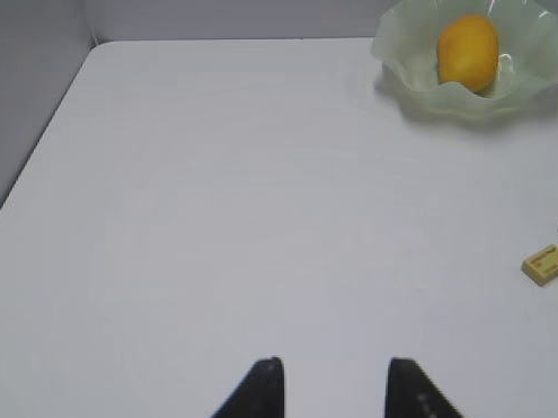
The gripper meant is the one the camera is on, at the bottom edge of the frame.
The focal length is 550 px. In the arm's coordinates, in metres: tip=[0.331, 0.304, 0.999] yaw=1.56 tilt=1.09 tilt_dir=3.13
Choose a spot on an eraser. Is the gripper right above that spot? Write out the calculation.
Eraser: pixel (548, 264)
Going straight down, the gripper lands: below the picture
Gap right in the picture: about 0.173 m
Gap up in the picture: about 0.222 m
Picture right, in the arm's axes = (cos(yaw), sin(yaw)) = (cos(1.56), sin(1.56)) = (0.011, 1.000)
Picture up, in the arm's axes = (-sin(yaw), cos(yaw)) = (-1.000, 0.011)
Move = gap right * picture right + gap up * picture up = 0.173 * (0.011, 1.000) + 0.222 * (-1.000, 0.011) = (-0.220, 0.175) m
Goal = tip + move = (0.331, 0.304) + (-0.220, 0.175) = (0.111, 0.479) m
Distance to move = sqrt((-0.220)^2 + 0.175^2) = 0.281 m
Lined up (within 0.02 m)? 0.281 >= 0.02, so no
